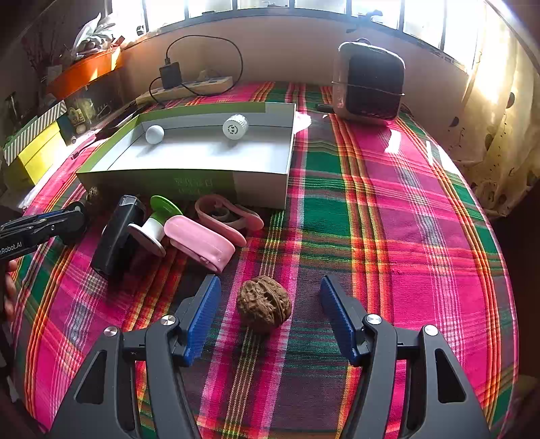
(1) Between the pink clip and the white ribbed cap, which is further from where the shot was taken?
Solution: I think the white ribbed cap.
